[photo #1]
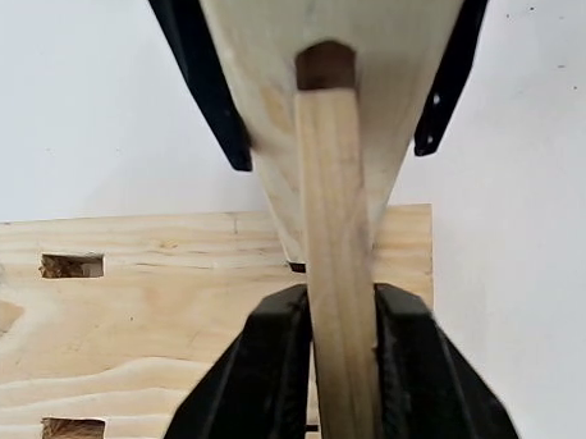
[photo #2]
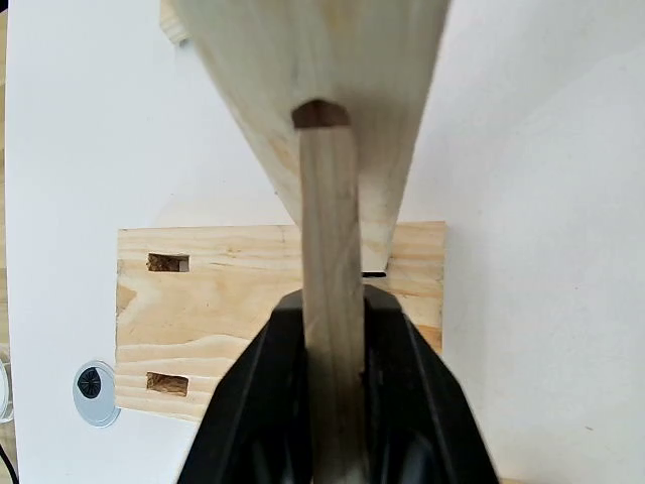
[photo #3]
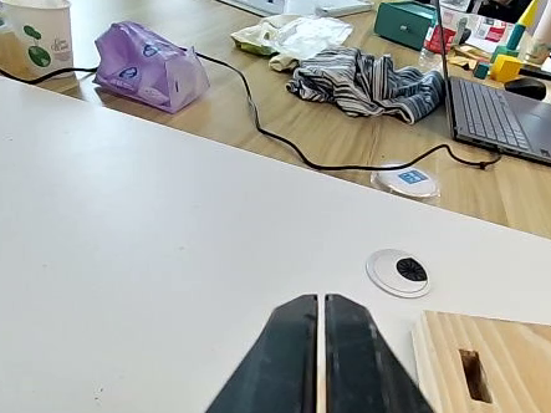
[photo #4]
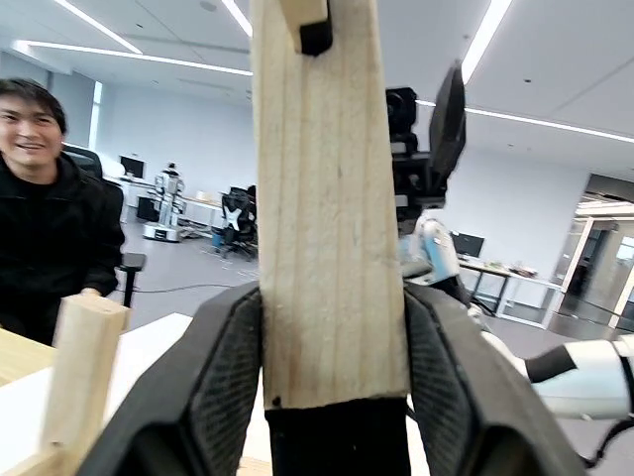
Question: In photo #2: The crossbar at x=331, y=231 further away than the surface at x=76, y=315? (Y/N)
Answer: N

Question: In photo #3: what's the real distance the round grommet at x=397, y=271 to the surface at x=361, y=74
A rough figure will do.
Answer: 443 mm

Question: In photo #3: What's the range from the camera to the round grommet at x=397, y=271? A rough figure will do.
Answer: 333 mm

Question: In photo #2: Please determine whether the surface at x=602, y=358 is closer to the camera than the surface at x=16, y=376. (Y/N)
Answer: Y

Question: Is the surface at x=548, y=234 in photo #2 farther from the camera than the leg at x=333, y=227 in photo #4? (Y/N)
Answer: Y

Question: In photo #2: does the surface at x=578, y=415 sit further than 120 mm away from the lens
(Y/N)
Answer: Y

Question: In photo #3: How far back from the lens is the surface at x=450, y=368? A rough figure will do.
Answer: 206 mm

